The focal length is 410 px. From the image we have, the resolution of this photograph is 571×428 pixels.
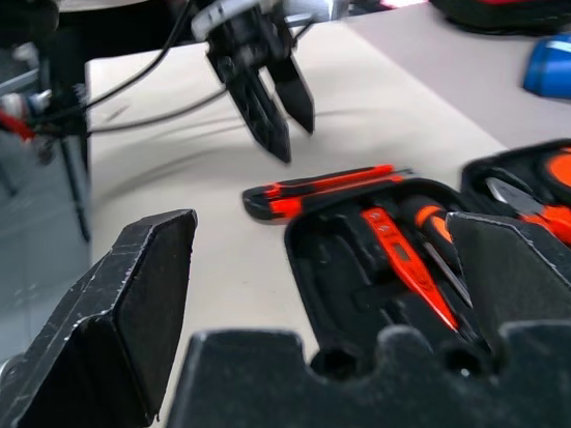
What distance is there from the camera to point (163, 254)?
7.8 cm

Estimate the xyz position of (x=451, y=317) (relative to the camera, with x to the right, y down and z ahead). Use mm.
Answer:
(95, 59, 232)

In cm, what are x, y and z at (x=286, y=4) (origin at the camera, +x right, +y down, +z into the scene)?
(0.1, -14.1, 27.5)

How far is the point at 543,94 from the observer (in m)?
0.444

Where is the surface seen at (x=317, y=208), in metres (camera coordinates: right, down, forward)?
(0.023, -0.004, 0.298)

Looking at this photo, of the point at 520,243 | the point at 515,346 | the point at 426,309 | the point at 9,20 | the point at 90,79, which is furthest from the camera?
the point at 90,79

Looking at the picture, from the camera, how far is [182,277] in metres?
0.091

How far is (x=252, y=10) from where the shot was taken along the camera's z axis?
290mm

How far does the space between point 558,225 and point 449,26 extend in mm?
482

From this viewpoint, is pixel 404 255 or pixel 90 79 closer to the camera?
pixel 404 255

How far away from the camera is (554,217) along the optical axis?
27.7 cm

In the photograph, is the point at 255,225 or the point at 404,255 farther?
the point at 255,225

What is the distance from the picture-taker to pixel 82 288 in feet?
0.206

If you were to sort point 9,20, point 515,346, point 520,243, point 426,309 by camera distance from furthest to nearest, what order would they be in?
point 9,20 → point 426,309 → point 520,243 → point 515,346

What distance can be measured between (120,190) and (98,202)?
22 millimetres

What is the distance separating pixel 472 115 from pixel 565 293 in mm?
414

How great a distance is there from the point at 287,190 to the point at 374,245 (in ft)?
0.290

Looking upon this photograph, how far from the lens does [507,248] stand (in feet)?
0.247

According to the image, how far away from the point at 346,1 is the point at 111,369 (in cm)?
25.6

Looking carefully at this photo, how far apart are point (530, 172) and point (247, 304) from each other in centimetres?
24.3

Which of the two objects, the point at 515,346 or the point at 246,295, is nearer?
the point at 515,346

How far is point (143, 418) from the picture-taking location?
6.7cm

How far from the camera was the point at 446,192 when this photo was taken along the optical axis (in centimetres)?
30.7
